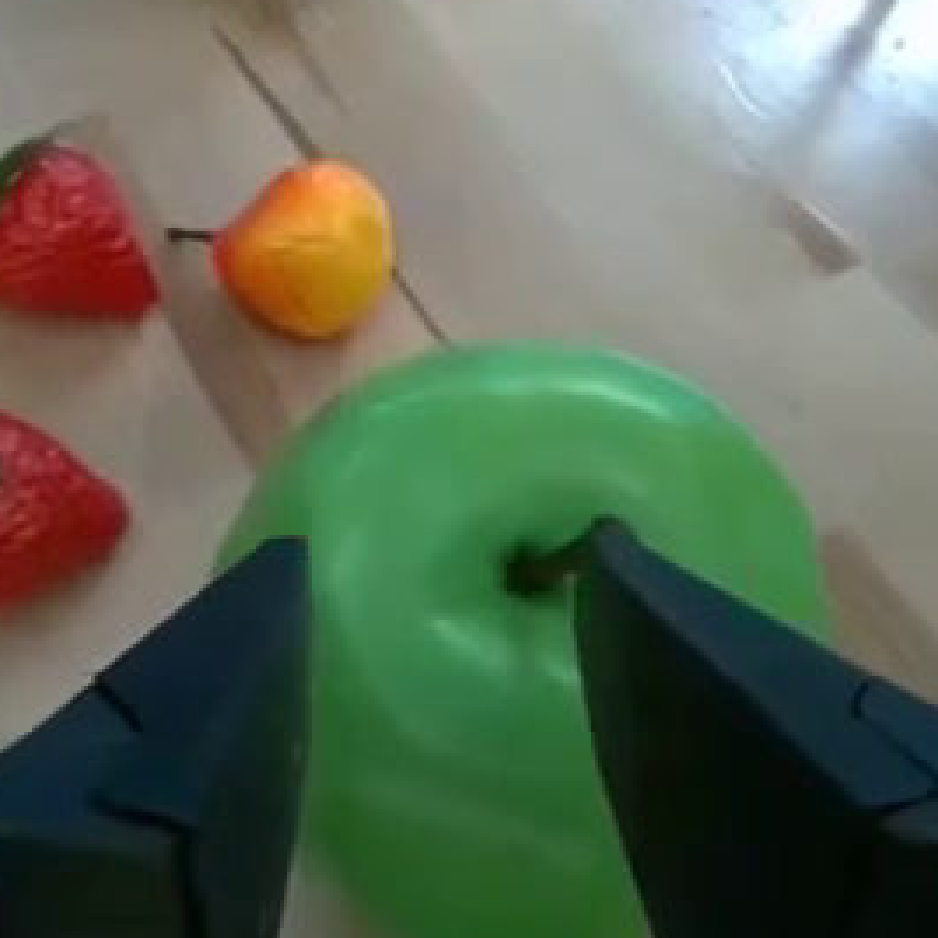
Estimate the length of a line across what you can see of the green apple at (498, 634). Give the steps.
Actual span ≈ 6.9 cm
Edge pixels: (343, 886), (663, 367)
Apparent span = √((663 - 343)² + (886 - 367)²) = 610 px
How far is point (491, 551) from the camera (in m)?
0.123
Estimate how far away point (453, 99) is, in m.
0.253
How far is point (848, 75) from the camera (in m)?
0.262
